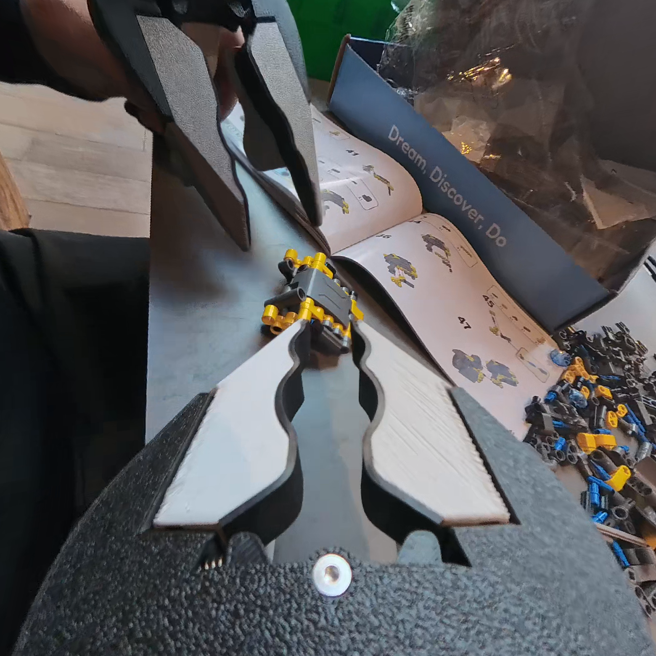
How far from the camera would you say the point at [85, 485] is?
21.2 centimetres

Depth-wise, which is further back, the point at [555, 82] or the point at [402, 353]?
The point at [555, 82]

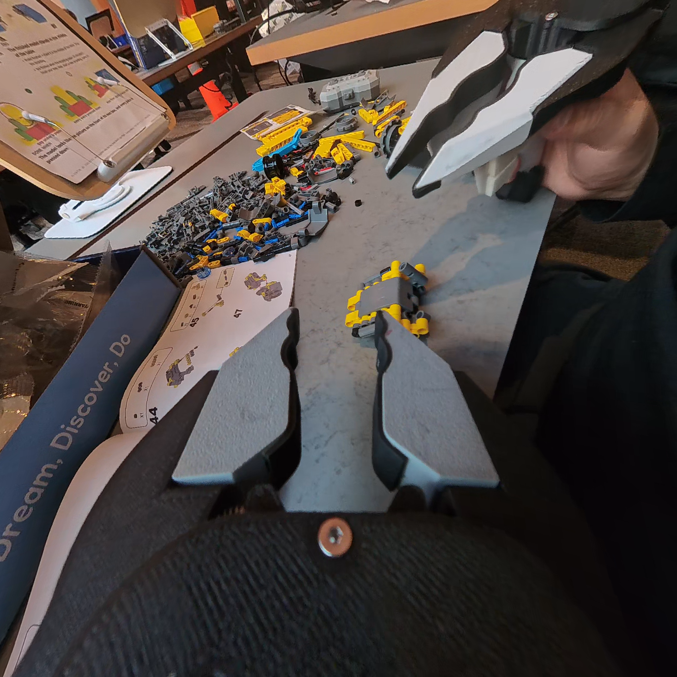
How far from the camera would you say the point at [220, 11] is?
251.5 centimetres

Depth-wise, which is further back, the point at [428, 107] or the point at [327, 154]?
The point at [327, 154]

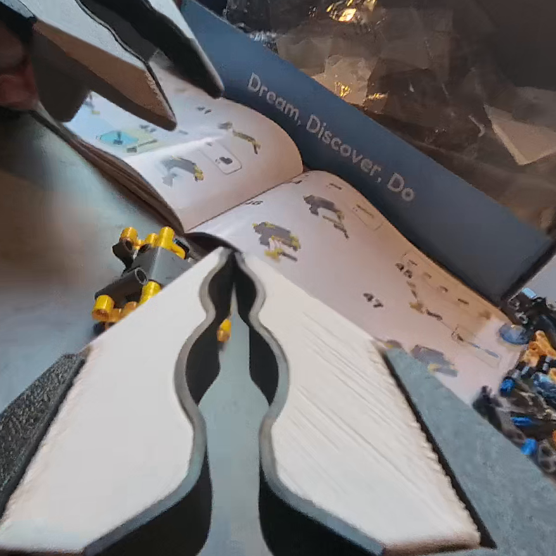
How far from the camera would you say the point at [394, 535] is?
6.5 centimetres

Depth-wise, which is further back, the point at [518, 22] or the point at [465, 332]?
The point at [518, 22]

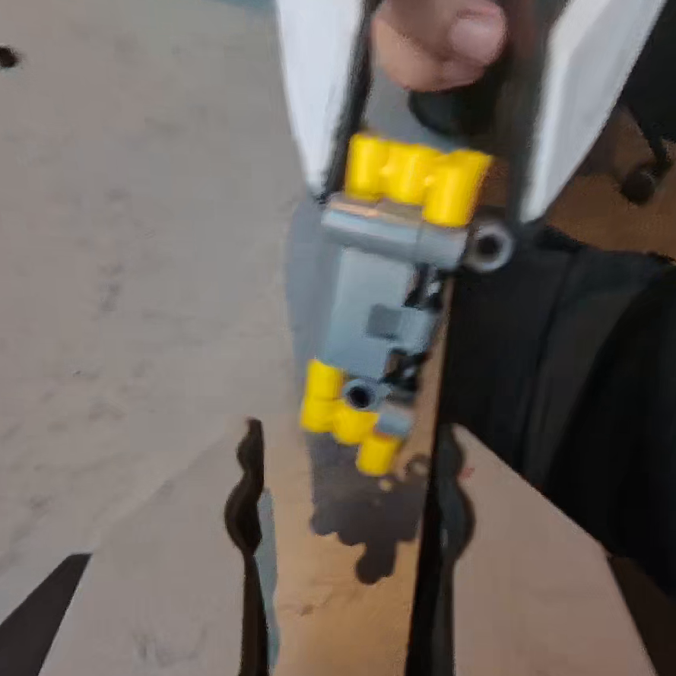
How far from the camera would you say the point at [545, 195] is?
10.7 centimetres

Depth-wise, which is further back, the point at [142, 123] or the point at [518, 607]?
The point at [142, 123]

